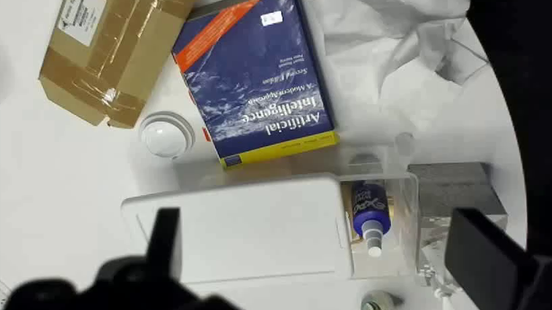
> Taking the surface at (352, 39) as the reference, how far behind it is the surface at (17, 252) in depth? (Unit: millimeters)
236 mm
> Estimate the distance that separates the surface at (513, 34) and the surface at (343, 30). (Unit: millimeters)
1070 mm
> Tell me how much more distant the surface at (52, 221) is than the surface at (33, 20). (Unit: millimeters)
198 mm
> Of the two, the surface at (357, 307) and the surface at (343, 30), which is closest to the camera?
the surface at (343, 30)
